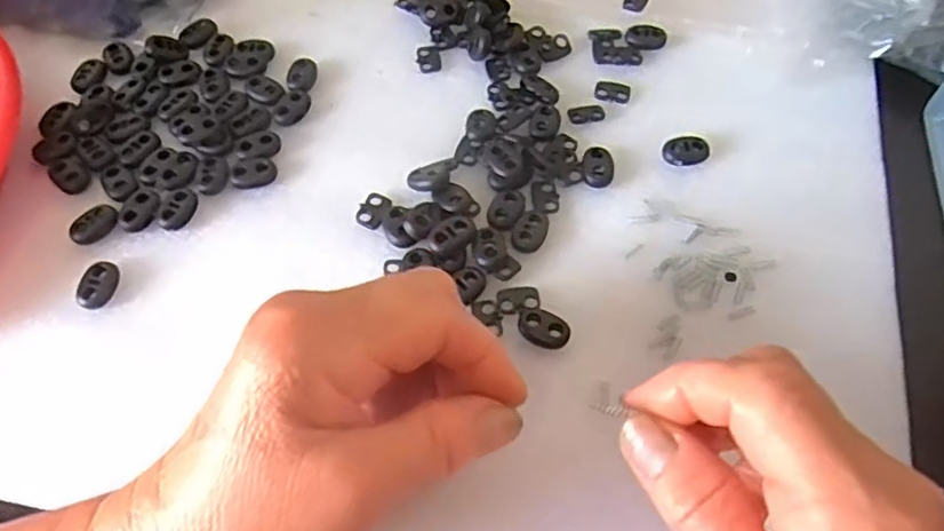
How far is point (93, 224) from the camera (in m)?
0.311
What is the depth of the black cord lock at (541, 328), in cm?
28.9
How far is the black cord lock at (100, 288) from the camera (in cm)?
30.0
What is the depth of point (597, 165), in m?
0.329
